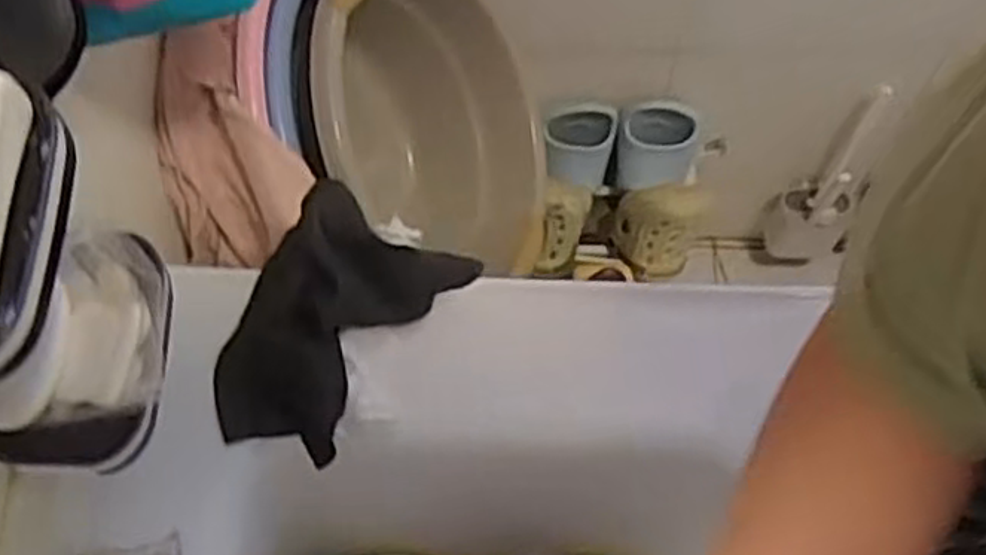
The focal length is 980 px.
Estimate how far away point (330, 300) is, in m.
0.57
